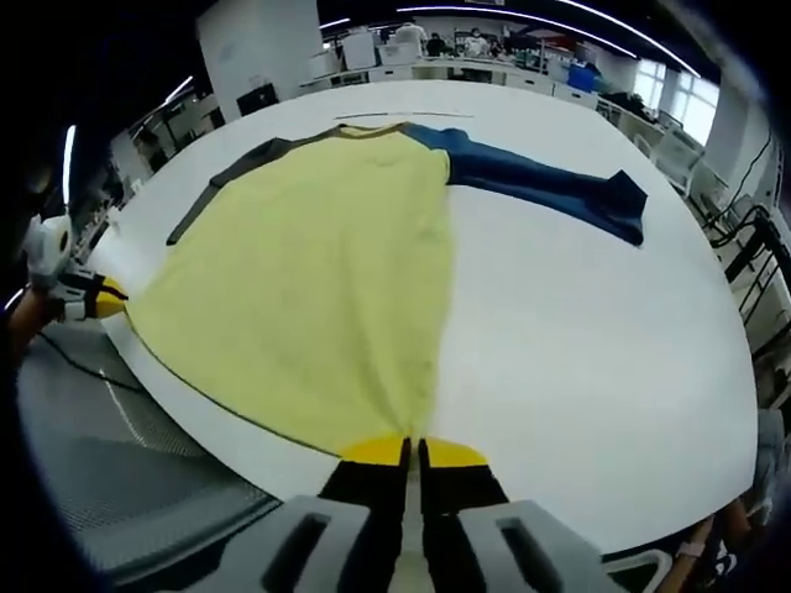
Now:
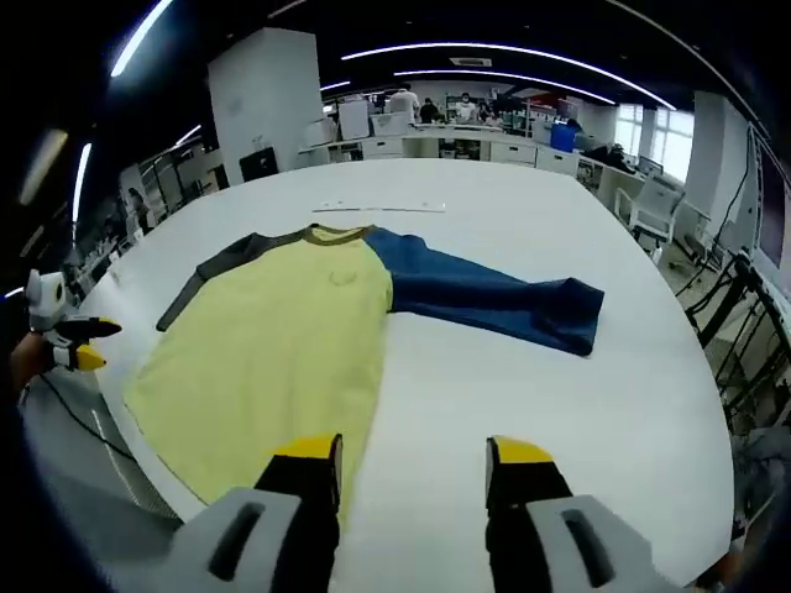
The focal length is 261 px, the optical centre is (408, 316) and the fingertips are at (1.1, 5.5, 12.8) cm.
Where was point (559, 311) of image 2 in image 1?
[610, 202]
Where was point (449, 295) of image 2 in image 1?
[505, 175]
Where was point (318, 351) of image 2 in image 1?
[373, 220]
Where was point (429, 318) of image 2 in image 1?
[490, 192]
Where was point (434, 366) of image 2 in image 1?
[505, 231]
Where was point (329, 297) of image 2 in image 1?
[374, 177]
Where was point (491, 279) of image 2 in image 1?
[541, 167]
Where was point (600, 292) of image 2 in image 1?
[643, 193]
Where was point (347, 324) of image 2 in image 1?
[404, 194]
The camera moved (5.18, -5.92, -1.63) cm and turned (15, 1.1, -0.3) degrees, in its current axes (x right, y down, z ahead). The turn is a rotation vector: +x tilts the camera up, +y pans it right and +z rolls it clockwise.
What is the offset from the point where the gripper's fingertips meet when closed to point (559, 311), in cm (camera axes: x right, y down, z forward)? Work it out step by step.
Match in image 1: (610, 202)
Lens distortion: too large to triangulate
Estimated depth ≈ 24.3 cm
Right of the camera ≈ 16.0 cm
Down from the camera ≈ -0.5 cm
From the fingertips = (right, down, depth) - fingertips = (16.0, -0.5, 24.3) - (1.1, 5.5, 12.8) = (14.9, -6.0, 11.5) cm
Is that point where the fingertips would close? no
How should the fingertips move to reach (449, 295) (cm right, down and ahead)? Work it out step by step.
Match in image 1: (505, 175)
Lens distortion: too large to triangulate
Estimated depth ≈ 27.3 cm
Right of the camera = (x - centre x) · depth / focal length = (449 - 408) · 27.3 / 261 = 4.3 cm
Down from the camera = (y - centre y) · depth / focal length = (295 - 316) · 27.3 / 261 = -2.2 cm
From the fingertips = (right, down, depth) - fingertips = (4.3, -2.2, 27.3) - (1.1, 5.5, 12.8) = (3.2, -7.7, 14.5) cm
Is that point where the fingertips would close? no
